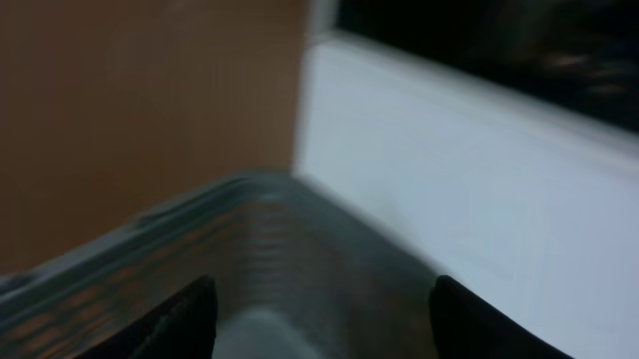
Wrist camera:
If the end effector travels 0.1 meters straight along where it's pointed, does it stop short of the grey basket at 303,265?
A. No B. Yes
B
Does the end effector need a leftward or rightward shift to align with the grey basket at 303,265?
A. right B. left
B
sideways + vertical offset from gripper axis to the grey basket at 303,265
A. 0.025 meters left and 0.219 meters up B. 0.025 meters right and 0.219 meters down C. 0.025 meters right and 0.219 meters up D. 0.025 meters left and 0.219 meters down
D
